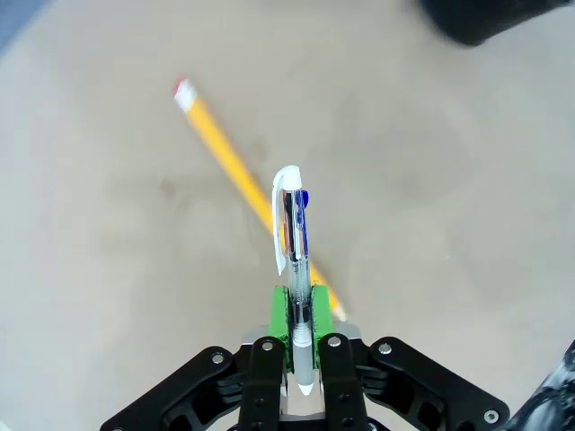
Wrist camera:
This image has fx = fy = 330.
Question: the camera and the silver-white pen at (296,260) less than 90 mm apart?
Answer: no

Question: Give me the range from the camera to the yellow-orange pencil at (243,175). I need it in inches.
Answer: 7.4 in

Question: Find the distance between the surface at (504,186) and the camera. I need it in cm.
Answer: 21.9 cm

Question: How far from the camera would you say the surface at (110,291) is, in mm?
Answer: 188 mm

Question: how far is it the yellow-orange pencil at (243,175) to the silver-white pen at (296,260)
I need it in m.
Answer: 0.075 m

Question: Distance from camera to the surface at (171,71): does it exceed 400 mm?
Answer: no

